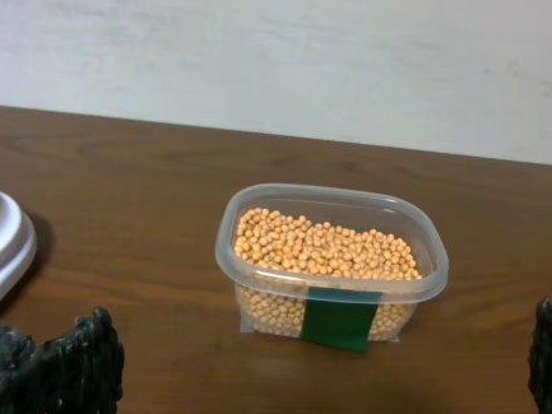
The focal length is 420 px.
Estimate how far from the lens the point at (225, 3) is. 52.5cm
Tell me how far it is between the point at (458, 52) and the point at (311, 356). 45.6cm
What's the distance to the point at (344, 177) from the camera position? 51.4cm
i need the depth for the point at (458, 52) 53.5cm
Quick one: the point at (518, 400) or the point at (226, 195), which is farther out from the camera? the point at (226, 195)
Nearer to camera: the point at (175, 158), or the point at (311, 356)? the point at (311, 356)
